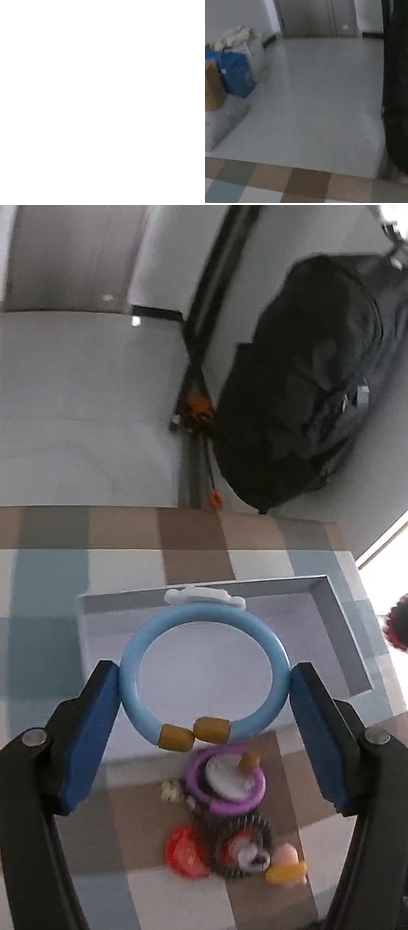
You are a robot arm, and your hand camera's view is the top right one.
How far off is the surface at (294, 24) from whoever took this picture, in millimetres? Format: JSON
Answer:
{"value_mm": 2471}
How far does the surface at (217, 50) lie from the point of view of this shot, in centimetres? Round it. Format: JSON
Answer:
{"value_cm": 141}
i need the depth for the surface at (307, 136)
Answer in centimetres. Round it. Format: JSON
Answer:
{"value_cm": 107}
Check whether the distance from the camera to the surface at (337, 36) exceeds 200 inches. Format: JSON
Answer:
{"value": false}
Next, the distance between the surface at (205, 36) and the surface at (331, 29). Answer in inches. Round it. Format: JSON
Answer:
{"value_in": 54}
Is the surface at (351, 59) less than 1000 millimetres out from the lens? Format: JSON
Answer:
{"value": false}
